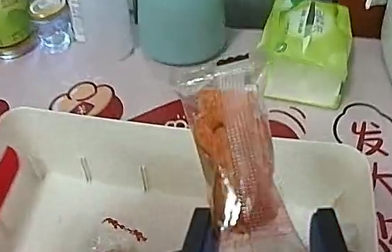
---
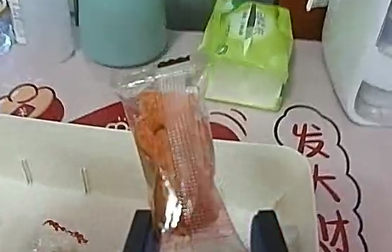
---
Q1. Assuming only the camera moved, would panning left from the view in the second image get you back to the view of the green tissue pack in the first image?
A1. Yes

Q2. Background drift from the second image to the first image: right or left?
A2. Right

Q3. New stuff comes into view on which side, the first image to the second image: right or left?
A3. Right

